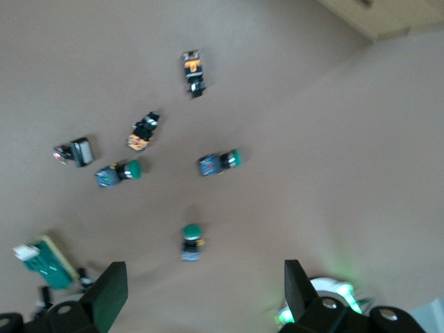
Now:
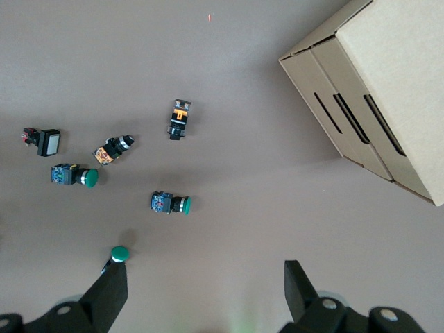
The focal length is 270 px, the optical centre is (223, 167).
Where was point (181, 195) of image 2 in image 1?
[227, 151]
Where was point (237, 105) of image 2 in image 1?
[245, 31]
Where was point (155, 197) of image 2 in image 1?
[203, 162]
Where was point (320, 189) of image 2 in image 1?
[365, 85]
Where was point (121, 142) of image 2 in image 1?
[147, 121]
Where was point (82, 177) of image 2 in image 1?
[127, 172]
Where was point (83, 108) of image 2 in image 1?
[98, 104]
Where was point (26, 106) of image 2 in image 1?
[46, 126]
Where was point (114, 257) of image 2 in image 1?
[188, 237]
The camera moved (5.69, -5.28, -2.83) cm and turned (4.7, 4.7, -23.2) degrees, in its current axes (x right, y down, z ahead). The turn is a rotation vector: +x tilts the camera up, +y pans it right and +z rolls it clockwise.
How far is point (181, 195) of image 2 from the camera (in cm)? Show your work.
Same point in image 1: (227, 151)
Lens distortion: small
Without the rotation = (227, 151) rotated by (-4.7, -4.7, 23.2) degrees = (207, 171)
Shift in x = 207 - 181 = 26 px
Pixels from centre = 207 - 223 = -16 px
Depth = (focal length * move right - pixels from centre * move ahead) / shift = (270 * 5.69 - (-16) * (-2.83)) / 26 = (1536.3 - 45.28) / 26 = 1491.02 / 26 = 57.3 cm
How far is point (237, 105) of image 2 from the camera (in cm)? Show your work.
Same point in image 1: (245, 31)
Lens distortion: small
Without the rotation = (245, 31) rotated by (-4.7, -4.7, 23.2) degrees = (268, 73)
Shift in y = 73 - 105 = -32 px
Pixels from centre = 73 - 167 = -94 px
Depth = (focal length * move down - pixels from centre * move ahead) / shift = (270 * (-5.28) - (-94) * (-2.83)) / (-32) = (-1425.6 - 266.02) / (-32) = -1691.62 / (-32) = 52.9 cm
